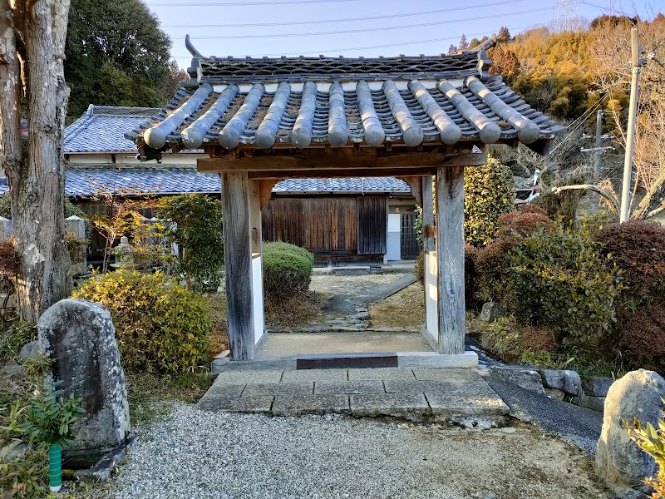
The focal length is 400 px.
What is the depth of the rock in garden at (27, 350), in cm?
489.5
